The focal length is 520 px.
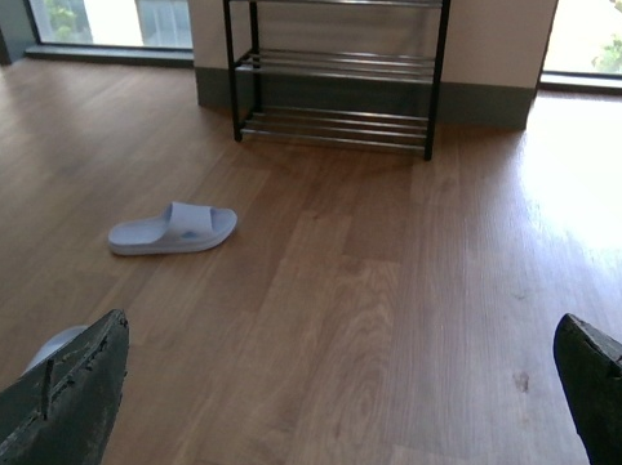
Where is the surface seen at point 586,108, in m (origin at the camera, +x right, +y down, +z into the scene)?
(0.819, -0.369, 1.521)

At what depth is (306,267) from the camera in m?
0.924

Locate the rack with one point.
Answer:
(337, 26)

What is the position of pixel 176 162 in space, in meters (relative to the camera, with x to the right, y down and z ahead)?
(-0.332, -0.172, 1.251)

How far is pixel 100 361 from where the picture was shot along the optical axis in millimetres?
85

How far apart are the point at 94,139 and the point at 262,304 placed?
798 mm

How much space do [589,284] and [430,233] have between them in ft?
0.936

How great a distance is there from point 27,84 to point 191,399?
1484 mm

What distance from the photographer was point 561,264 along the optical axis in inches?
36.62

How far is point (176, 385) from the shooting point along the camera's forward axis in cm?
71.3

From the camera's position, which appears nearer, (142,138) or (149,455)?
(149,455)

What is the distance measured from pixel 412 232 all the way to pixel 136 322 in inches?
21.12

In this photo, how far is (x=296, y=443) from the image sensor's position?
2.116 ft

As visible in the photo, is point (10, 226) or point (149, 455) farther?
point (10, 226)

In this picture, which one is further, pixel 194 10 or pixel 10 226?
pixel 194 10

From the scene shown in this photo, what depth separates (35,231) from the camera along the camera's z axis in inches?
39.55

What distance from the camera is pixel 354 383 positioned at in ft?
2.351

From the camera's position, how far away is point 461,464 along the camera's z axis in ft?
2.035
